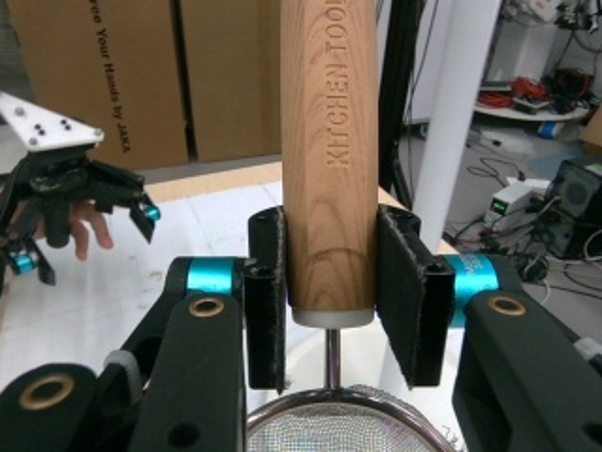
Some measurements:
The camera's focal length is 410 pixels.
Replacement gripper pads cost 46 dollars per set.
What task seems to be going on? Gripping a kitchen strainer
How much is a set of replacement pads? 46 dollars
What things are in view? A kitchen tool with a metal mesh, black gripper jaws, another gripper with a hand by it, cardboard, a white pole, a table and cables are in view.
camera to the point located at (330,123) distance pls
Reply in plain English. The z-distance from the camera to the point located at (330,123) is 0.093 m.
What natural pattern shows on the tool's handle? Woodgrain
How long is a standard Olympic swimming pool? A standard Olympic swimming pool is 50 metres long.
